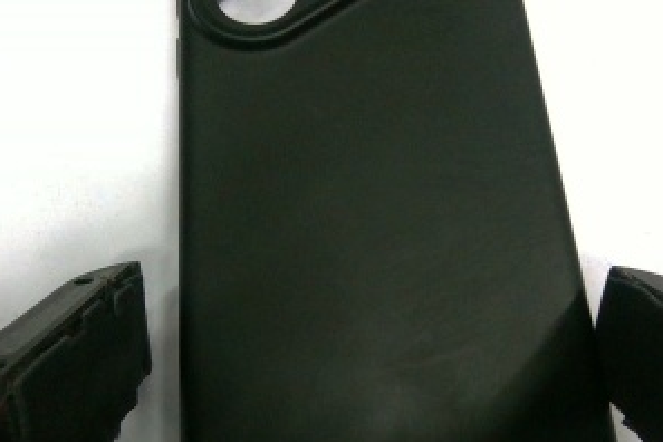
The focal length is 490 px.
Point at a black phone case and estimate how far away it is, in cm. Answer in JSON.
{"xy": [398, 409], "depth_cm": 8.2}
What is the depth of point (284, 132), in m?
0.098
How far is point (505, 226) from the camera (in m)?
0.095
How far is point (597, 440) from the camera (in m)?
0.081
